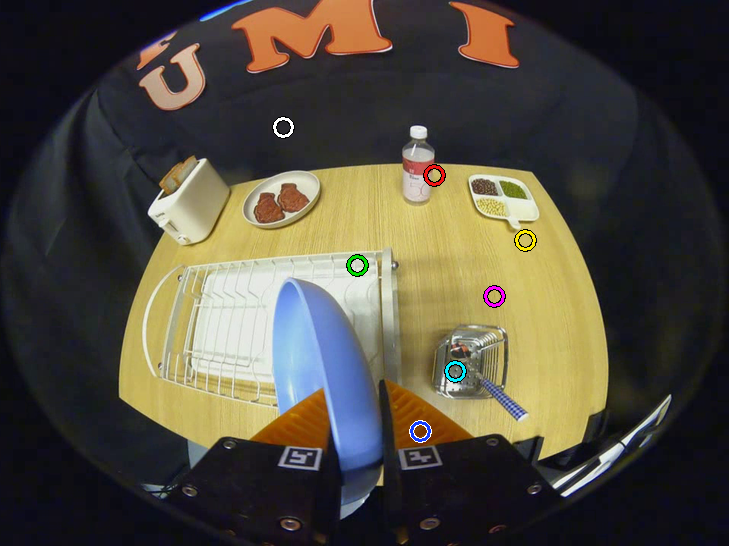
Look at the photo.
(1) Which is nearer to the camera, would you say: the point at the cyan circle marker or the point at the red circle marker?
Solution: point at the cyan circle marker
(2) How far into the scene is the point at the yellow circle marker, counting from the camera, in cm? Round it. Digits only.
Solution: 41
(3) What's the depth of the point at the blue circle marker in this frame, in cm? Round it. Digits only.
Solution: 8
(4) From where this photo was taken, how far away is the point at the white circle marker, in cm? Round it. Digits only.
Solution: 54
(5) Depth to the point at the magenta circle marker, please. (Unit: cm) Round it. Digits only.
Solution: 37
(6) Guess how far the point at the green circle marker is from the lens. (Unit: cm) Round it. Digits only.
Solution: 41
